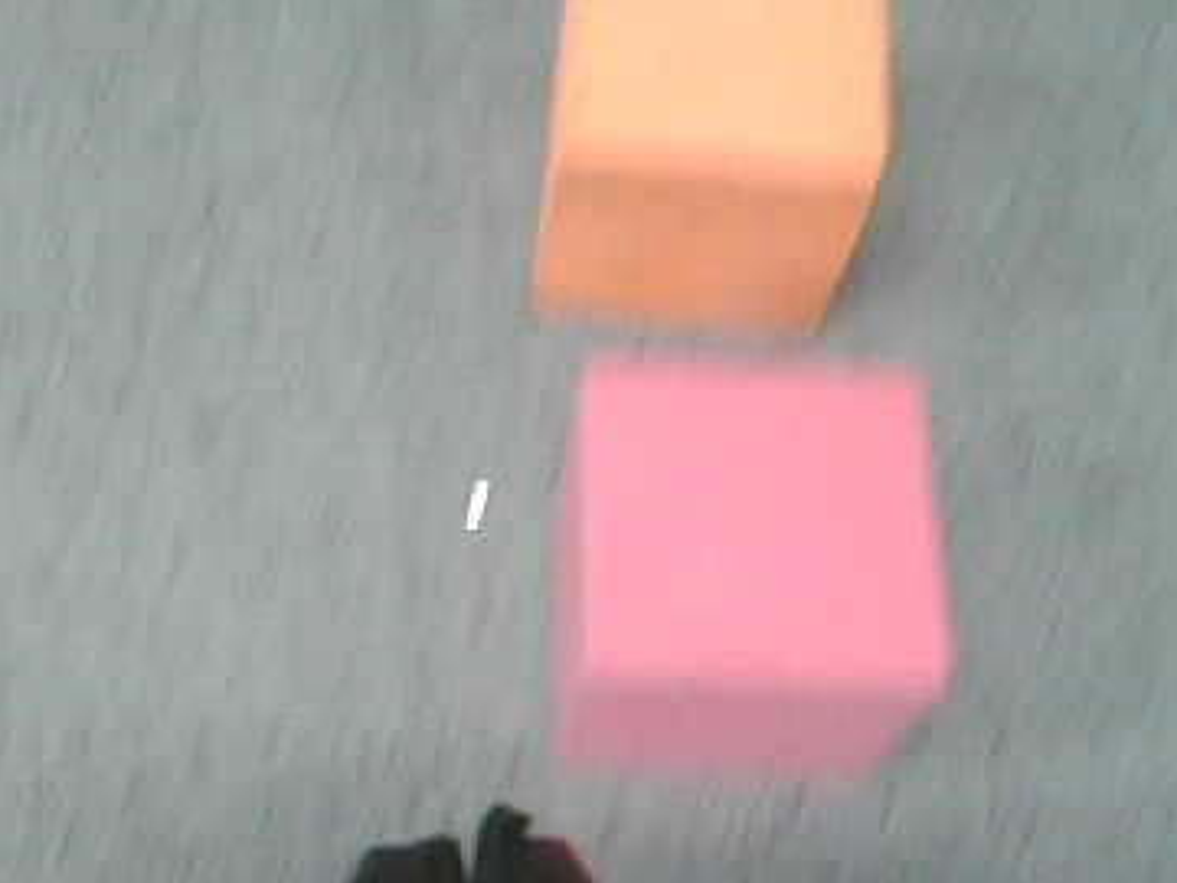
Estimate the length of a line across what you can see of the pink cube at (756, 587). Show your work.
Real span ≈ 7.5 cm
Edges: (752, 768), (762, 366)
Span in pixels = √((762 − 752)² + (768 − 366)²) = 402 px
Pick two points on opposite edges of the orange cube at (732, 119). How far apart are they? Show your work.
Real span ≈ 6.0 cm
Edges: (558, 104), (887, 134)
Span in pixels = √((887 − 558)² + (134 − 104)²) = 330 px
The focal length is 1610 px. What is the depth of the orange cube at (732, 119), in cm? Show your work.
Depth = focal length × real span / span in pixels = 1610 × 6.0 / 330 = 29.3 cm
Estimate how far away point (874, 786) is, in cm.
31.0
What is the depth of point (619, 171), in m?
0.300
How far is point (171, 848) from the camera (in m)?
0.304
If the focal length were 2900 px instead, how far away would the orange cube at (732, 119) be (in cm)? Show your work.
Depth = focal length × real span / span in pixels = 2900 × 6.0 / 330 = 52.7 cm
